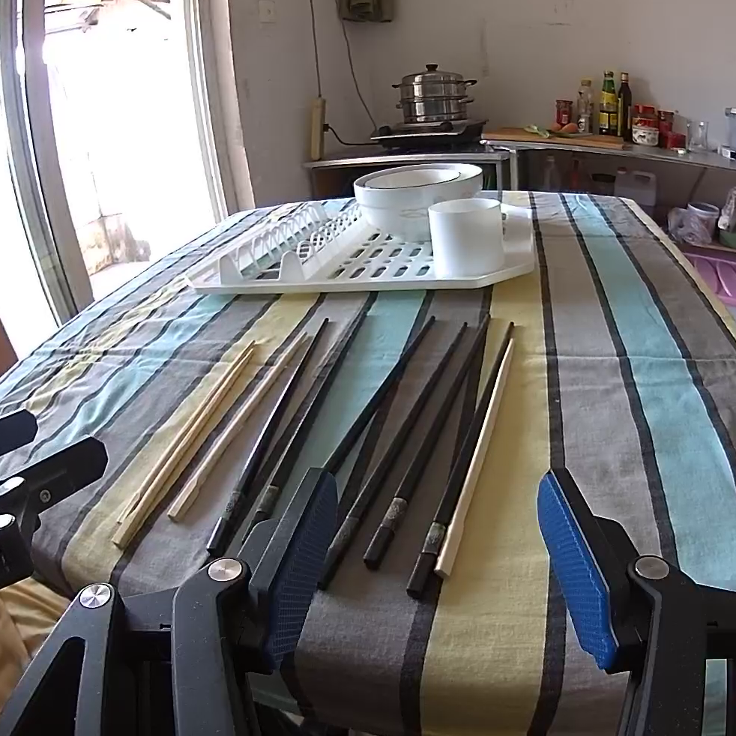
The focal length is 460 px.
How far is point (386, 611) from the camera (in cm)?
16.4
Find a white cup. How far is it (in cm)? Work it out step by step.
Location: (468, 227)
Endpoints: (432, 242), (502, 233)
Span in pixels = sqrt((502 - 432)^2 + (242 - 233)^2) = 71 px
True span: about 6.3 cm
Distance = focal length * true span / span in pixels = 460 * 6.3 / 71 = 40.8 cm
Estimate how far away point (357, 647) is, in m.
0.150
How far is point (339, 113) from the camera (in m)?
1.557
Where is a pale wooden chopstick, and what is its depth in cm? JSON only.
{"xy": [251, 403], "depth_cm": 28.0}
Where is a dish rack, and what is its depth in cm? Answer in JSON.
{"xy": [339, 254], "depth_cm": 50.4}
